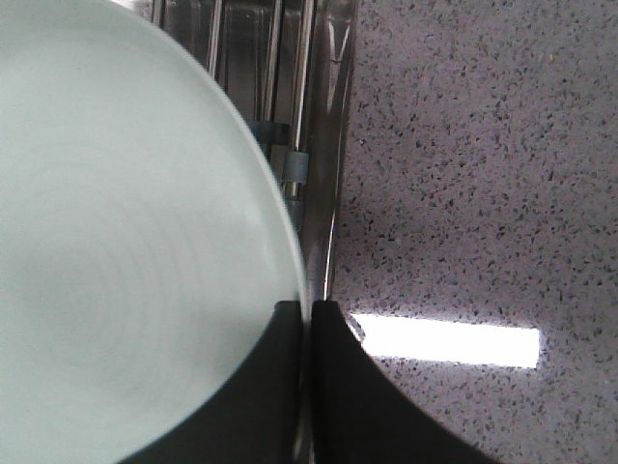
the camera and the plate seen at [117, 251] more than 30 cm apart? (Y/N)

N

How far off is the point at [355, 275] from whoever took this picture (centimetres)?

About 21.6 cm

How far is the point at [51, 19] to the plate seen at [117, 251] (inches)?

About 2.8 in

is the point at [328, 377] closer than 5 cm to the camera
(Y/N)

N

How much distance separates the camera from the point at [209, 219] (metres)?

About 0.138 m

